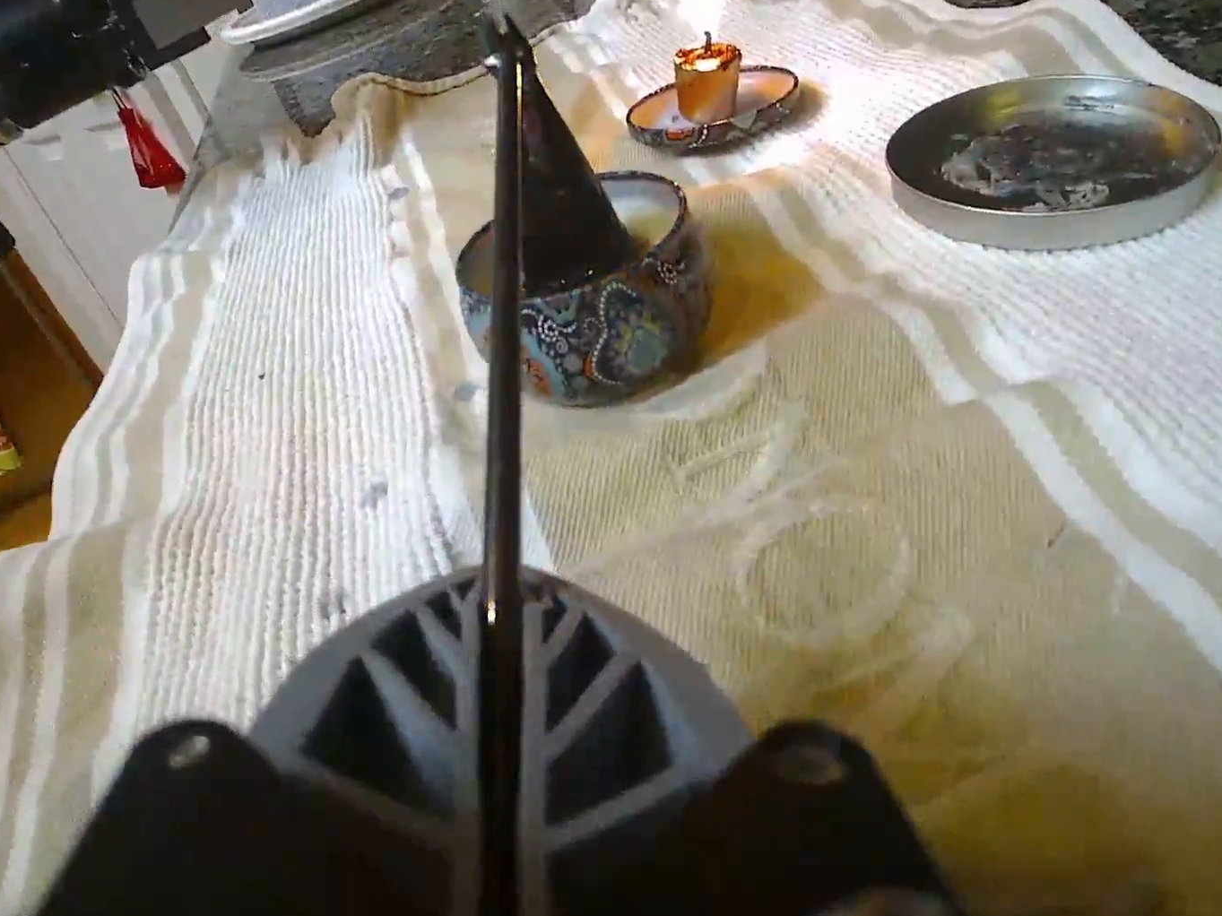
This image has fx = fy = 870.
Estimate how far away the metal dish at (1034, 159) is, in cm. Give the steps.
True size ~ 8.0 cm
Edges: (890, 172), (1217, 153)
Size in the image = sqrt((1217 - 890)**2 + (172 - 153)**2) = 328 px
Depth = focal length * true size / size in the image = 870 * 8.0 / 328 = 21.2 cm
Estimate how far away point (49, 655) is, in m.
0.190
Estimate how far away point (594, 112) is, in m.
0.365
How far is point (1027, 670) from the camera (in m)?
0.119
